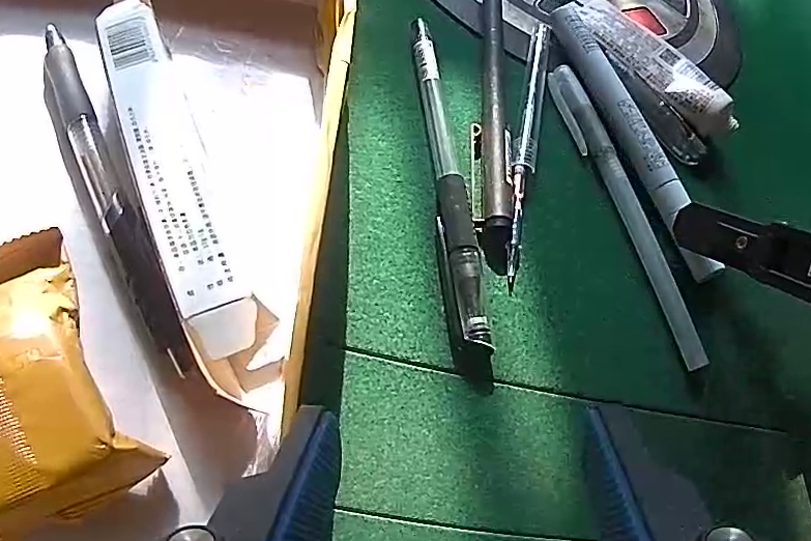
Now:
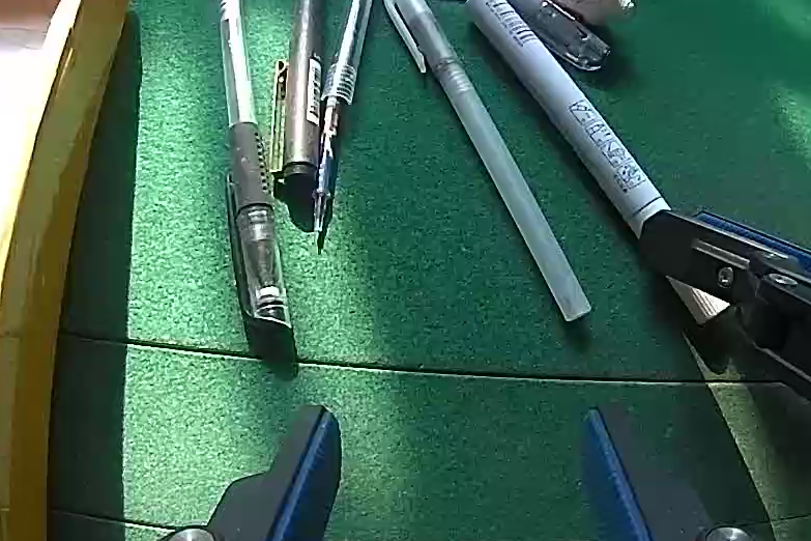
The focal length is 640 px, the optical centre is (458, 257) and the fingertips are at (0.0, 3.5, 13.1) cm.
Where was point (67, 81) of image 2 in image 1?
[336, 108]
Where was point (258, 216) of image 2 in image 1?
[469, 256]
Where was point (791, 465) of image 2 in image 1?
out of view
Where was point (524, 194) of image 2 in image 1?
[661, 265]
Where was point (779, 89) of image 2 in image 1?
out of view
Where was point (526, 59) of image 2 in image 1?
[646, 150]
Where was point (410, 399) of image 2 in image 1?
[577, 421]
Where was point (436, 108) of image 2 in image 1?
[593, 187]
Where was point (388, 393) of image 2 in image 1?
[561, 415]
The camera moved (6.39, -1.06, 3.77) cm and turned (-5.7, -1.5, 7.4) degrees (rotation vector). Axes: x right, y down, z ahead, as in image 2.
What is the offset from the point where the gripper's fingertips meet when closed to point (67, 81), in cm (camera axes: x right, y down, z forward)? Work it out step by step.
Match in image 1: (336, 108)
Lens distortion: too large to triangulate
Estimated depth ≈ 13.8 cm
Right of the camera ≈ -10.0 cm
Down from the camera ≈ -4.5 cm
Offset = (right, down, depth) − fingertips = (-10.0, -4.5, 13.8) − (0.0, 3.5, 13.1) = (-10.0, -8.0, 0.7) cm
If I closed now, would that point be between the fingertips? no
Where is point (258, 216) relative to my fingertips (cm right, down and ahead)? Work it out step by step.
Match in image 1: (469, 256)
Lens distortion: small
With the camera's turn undone = (469, 256) rotated by (5.7, 1.5, -7.4) degrees = (481, 190)
Parallax in x = 481 − 258 = 223 px
Pixels from centre = 481 − 458 = 23 px
Depth = (focal length × move right − pixels from centre × move ahead) / parallax = (640 × 6.39 − 23 × 3.77) / 223 = (4089.6 − 86.71) / 223 = 4002.89 / 223 = 18.0 cm
Right of the camera ≈ -5.8 cm
Down from the camera ≈ -1.2 cm
Offset = (right, down, depth) − fingertips = (-5.8, -1.2, 18.0) − (0.0, 3.5, 13.1) = (-5.8, -4.7, 4.9) cm
If I closed now, would that point be between the fingertips? no
